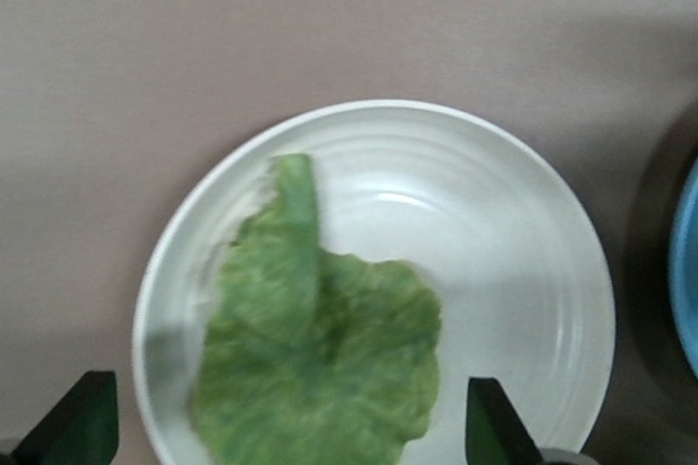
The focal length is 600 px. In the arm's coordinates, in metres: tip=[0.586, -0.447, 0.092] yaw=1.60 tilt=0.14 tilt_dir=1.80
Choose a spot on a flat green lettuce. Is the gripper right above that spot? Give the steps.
Flat green lettuce: pixel (316, 375)
Going straight down, the gripper lands at: (280, 327)
Offset right in the image ≈ 0.014 m
Offset up in the image ≈ -0.023 m
Image right, in the arm's axes = (cos(yaw), sin(yaw)) = (cos(1.60), sin(1.60)) = (-0.029, 1.000)
Image up, in the arm's axes = (-sin(yaw), cos(yaw)) = (-1.000, -0.029)
Move = offset right × image right + offset up × image up = 0.014 × (-0.029, 1.000) + (-0.023) × (-1.000, -0.029) = (0.023, 0.015) m
Goal = tip + move = (0.586, -0.447) + (0.023, 0.015) = (0.609, -0.432) m
Length of the move = √(0.023² + 0.015²) = 0.027 m
Lined up (within 0.02 m)? 0.027 ≥ 0.02, so no
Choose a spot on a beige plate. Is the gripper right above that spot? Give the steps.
Beige plate: pixel (510, 250)
Going straight down, the gripper lands at: (280, 327)
Offset right in the image ≈ 0.102 m
Offset up in the image ≈ 0.024 m
Image right, in the arm's axes = (cos(yaw), sin(yaw)) = (cos(1.60), sin(1.60)) = (-0.029, 1.000)
Image up, in the arm's axes = (-sin(yaw), cos(yaw)) = (-1.000, -0.029)
Move = offset right × image right + offset up × image up = 0.102 × (-0.029, 1.000) + 0.024 × (-1.000, -0.029) = (-0.027, 0.101) m
Goal = tip + move = (0.586, -0.447) + (-0.027, 0.101) = (0.559, -0.346) m
Length of the move = √((-0.027)² + 0.101²) = 0.105 m
Lined up (within 0.02 m)? 0.105 ≥ 0.02, so no
